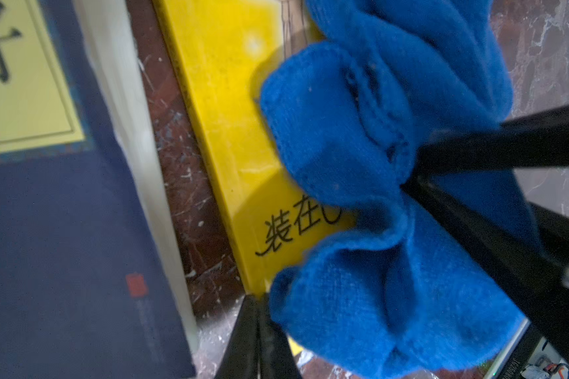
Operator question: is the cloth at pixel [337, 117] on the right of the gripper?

Yes.

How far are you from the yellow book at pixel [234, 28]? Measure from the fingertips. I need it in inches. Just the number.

4.1

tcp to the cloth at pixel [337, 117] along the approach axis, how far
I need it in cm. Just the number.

3.2

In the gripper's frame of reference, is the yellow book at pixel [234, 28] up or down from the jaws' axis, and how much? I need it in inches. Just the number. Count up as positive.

3.8

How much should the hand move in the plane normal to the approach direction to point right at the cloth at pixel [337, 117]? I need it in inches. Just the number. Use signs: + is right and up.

(1.3, 2.7)

